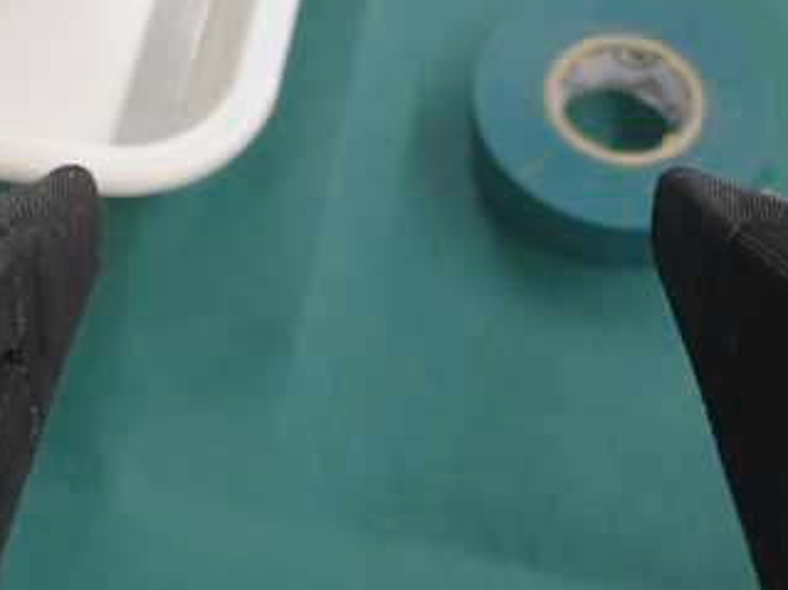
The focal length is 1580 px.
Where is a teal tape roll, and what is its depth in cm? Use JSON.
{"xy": [574, 183], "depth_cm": 36.0}
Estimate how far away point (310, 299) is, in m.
0.359
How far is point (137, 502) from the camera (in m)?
0.331
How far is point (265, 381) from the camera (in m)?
0.347
